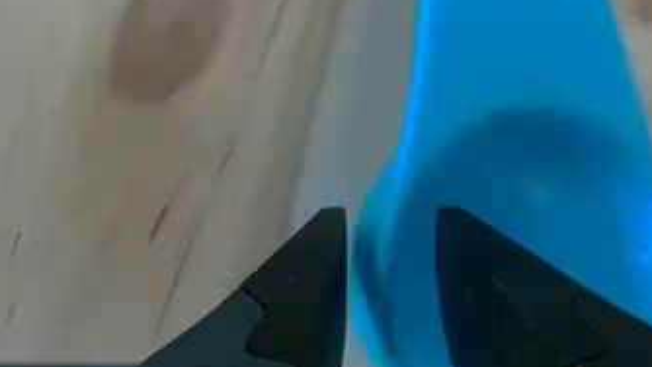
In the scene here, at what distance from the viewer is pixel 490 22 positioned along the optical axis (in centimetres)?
11.2

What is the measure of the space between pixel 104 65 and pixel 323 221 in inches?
1.87

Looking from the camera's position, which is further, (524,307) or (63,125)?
(63,125)

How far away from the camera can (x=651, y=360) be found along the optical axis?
0.197 ft

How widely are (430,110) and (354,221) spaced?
0.100ft

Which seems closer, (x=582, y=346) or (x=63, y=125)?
(x=582, y=346)

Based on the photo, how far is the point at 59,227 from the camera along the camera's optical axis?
4.31 inches

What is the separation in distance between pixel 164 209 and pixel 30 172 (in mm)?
23

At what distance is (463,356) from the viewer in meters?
0.092

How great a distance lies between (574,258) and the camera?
4.72 inches

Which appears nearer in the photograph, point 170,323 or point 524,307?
point 524,307

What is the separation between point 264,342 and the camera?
0.208 feet

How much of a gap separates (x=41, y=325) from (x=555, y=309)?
0.084 m

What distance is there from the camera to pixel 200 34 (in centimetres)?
11.4

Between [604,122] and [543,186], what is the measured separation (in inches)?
0.68

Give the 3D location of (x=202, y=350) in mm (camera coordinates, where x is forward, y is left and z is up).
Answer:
(62, 12, -16)

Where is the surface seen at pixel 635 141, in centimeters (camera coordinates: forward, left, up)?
(12.1, -6.0, 0.8)

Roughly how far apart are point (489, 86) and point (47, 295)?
8.5cm

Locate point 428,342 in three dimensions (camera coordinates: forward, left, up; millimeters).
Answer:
(111, -18, -27)

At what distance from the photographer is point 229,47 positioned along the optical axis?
11.6cm

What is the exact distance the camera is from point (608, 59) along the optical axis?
120 mm
